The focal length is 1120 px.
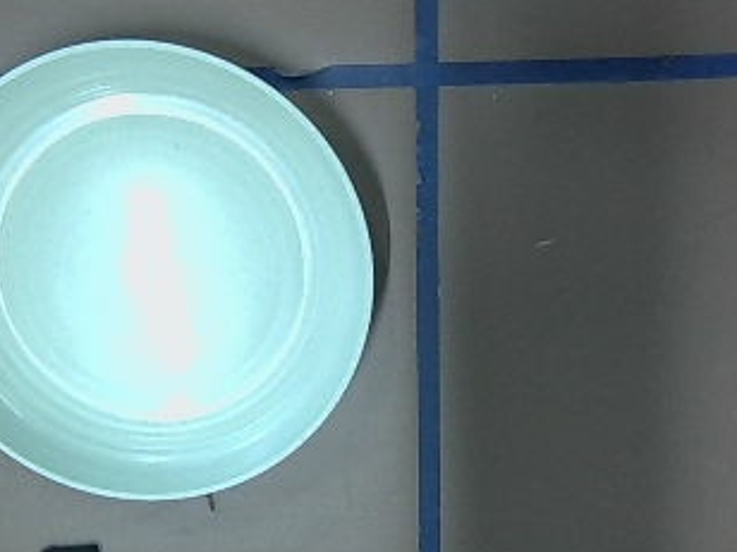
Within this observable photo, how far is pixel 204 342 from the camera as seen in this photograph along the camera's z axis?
19.28 inches

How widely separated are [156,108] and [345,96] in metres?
0.079

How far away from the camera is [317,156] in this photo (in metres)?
0.457

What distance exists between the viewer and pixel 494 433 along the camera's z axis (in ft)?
1.654

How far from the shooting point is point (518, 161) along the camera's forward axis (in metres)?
0.476

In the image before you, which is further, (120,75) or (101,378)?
(101,378)

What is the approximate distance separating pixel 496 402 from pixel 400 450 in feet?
0.159

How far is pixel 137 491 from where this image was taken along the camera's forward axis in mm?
487

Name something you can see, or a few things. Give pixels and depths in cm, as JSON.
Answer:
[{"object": "pale mint plate", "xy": [142, 268], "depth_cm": 48.3}]

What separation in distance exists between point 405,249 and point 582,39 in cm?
11.4

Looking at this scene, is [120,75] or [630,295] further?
[630,295]

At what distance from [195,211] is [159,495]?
0.408 ft

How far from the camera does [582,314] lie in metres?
0.490

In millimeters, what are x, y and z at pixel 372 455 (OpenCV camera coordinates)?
(2, 82, 507)

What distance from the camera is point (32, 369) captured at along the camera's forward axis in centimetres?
49.1

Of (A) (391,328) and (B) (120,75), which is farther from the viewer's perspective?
(A) (391,328)

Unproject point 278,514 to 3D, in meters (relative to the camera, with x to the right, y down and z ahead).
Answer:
(-0.041, 0.111, 0.515)

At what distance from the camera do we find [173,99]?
18.19 inches
